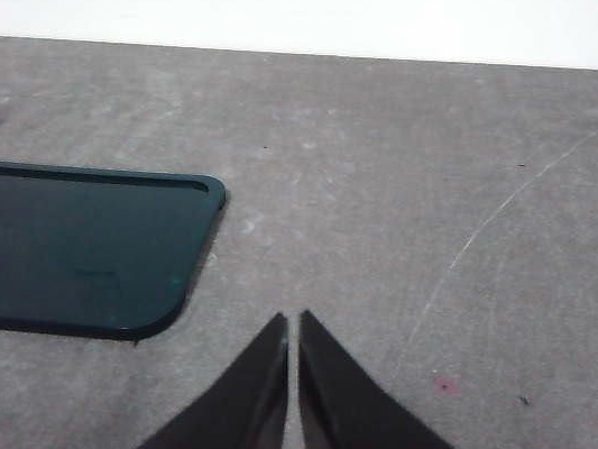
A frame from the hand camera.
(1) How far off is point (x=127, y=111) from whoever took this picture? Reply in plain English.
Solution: The camera depth at point (x=127, y=111) is 0.514 meters.
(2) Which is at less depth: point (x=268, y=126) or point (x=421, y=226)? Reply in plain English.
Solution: For point (x=268, y=126) versus point (x=421, y=226), closer to the camera is point (x=421, y=226).
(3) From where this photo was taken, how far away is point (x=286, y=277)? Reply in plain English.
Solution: As far as I can tell, point (x=286, y=277) is 0.315 meters from the camera.
